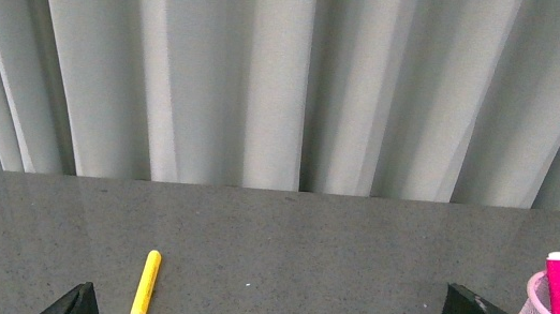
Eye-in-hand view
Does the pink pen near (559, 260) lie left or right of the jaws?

For the pink pen near (559, 260), it's right.

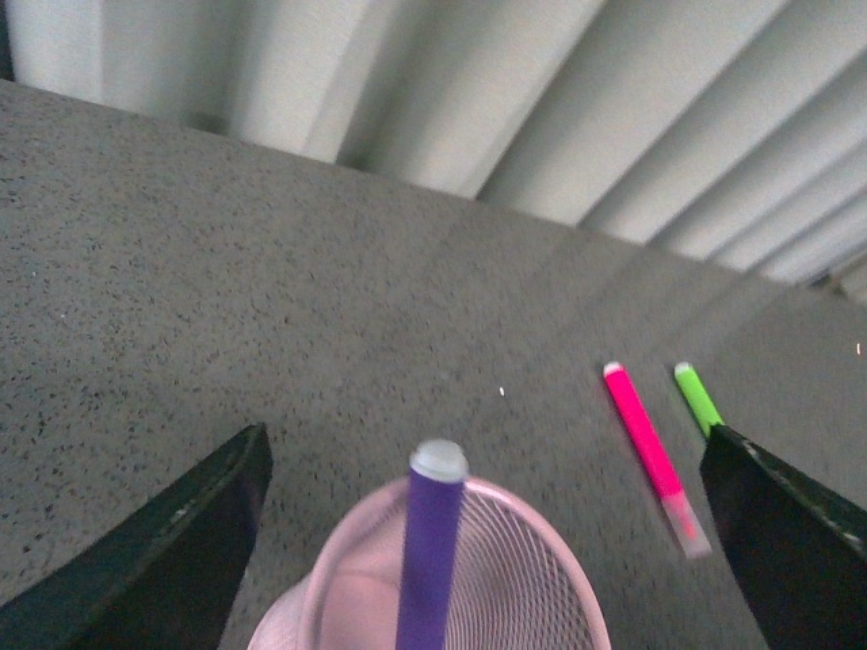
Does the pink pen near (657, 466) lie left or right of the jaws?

For the pink pen near (657, 466), it's right.

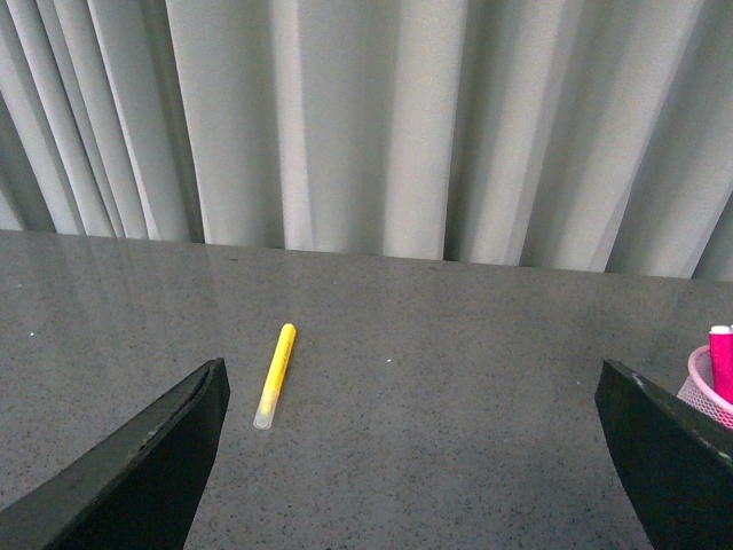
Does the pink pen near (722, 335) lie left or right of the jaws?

For the pink pen near (722, 335), it's right.

